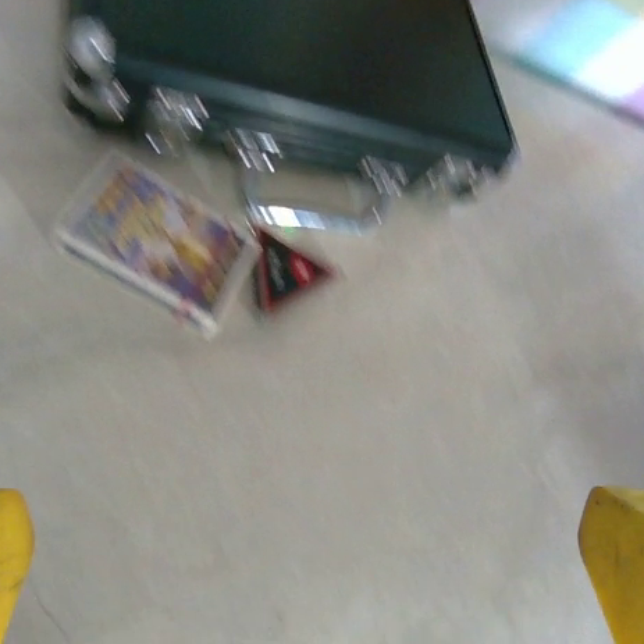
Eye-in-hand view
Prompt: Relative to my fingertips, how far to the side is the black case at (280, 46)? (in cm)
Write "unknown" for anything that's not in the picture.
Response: 1.1 cm to the left.

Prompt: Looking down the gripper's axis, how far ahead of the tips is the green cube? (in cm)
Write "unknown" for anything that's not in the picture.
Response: unknown

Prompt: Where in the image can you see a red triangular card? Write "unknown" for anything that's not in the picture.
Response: (284, 271)

